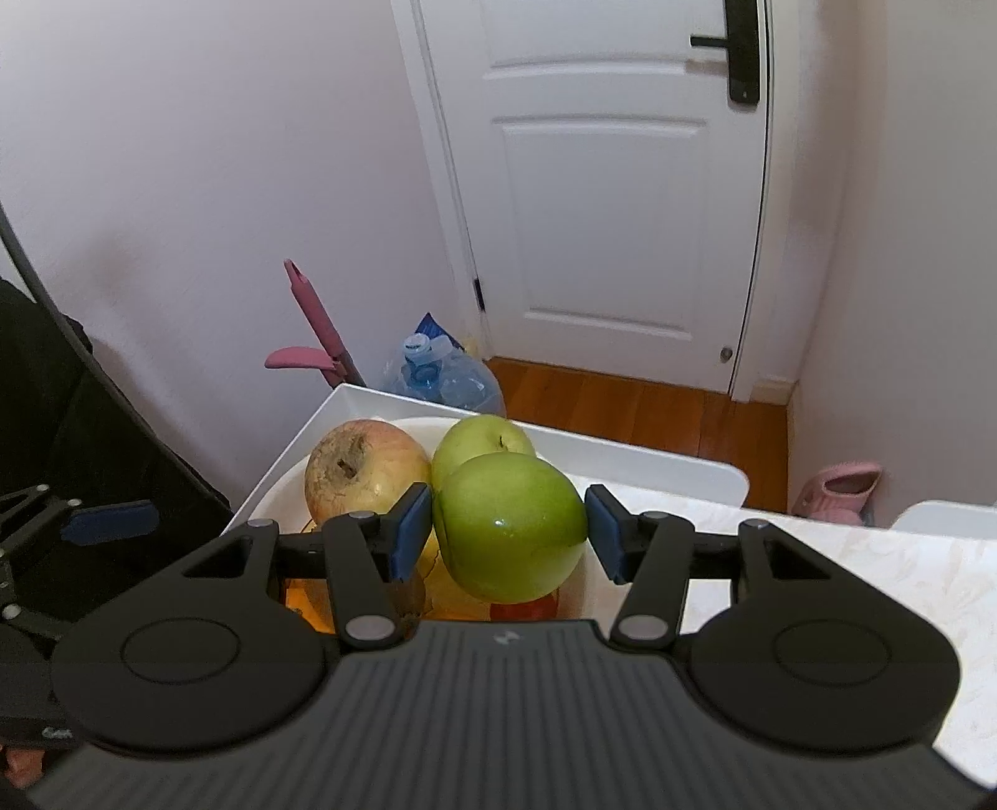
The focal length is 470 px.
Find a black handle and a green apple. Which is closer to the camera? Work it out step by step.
Black handle: at (746, 57), depth ~ 64.4 cm
Green apple: at (510, 521), depth ~ 11.9 cm
Compare the depths: 11.9 < 64.4
Answer: green apple
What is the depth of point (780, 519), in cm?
22.9
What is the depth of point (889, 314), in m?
0.541
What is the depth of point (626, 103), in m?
0.834
